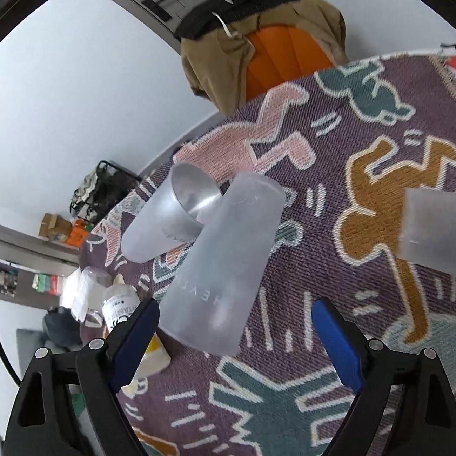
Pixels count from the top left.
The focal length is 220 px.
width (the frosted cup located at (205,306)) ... 64 millimeters
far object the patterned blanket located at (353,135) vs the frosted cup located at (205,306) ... the patterned blanket
